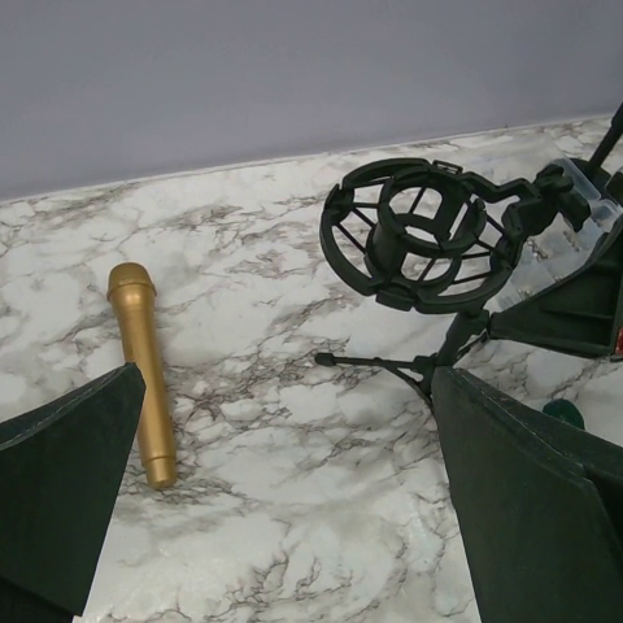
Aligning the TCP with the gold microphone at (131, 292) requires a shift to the left.
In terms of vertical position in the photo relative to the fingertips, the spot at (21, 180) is further up.
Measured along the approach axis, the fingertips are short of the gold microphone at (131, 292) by 269 millimetres.
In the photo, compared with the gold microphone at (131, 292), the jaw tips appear lower.
